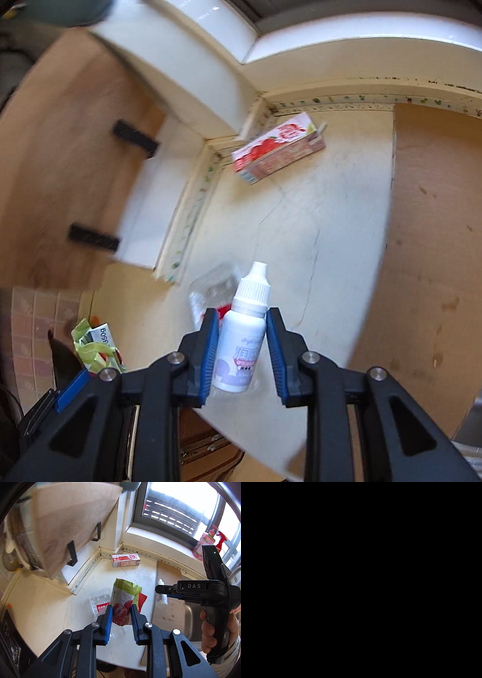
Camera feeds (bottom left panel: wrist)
What does the red juice carton at (125,560) measure across?
2.4 in
From this vantage point, how far off is the snack pouch at (122,601)?
The camera is 4.7 in from the snack pouch at (122,601).
Camera-to-counter at (45,610) range?
11.2 in.
Work out how far the red juice carton at (125,560) is from the camera's viewpoint.
Depth: 16.7 in.
